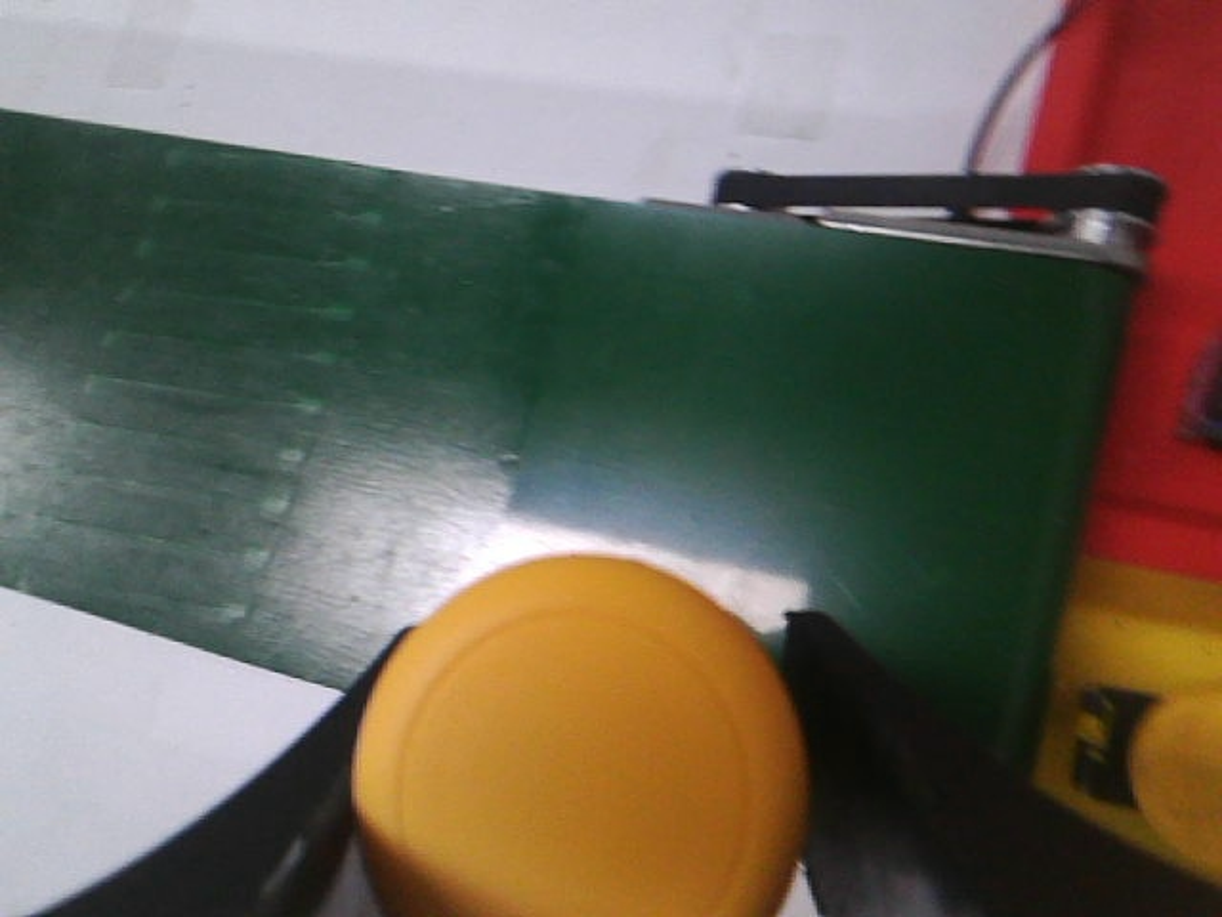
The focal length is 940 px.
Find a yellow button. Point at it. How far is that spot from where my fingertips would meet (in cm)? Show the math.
Where the fingertips would meet: pixel (629, 695), depth ~ 11.7 cm
Yellow button: pixel (581, 746), depth ~ 8.0 cm
Forward = object depth - fingertip depth = 8.0 - 11.7 = -3.7 cm
Right of the fingertips ~ -0.5 cm
Down from the fingertips ~ -0.6 cm
Distance = sqrt(forward**2 + right**2 + down**2) = sqrt((-3.7)**2 + (-0.5)**2 + (-0.6)**2) = 3.8 cm
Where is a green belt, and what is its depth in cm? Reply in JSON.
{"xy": [573, 421], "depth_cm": 25.2}
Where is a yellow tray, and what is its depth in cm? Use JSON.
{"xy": [1148, 621], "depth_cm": 27.0}
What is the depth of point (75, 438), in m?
0.29
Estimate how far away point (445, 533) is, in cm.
25.3
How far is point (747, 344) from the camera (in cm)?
24.6
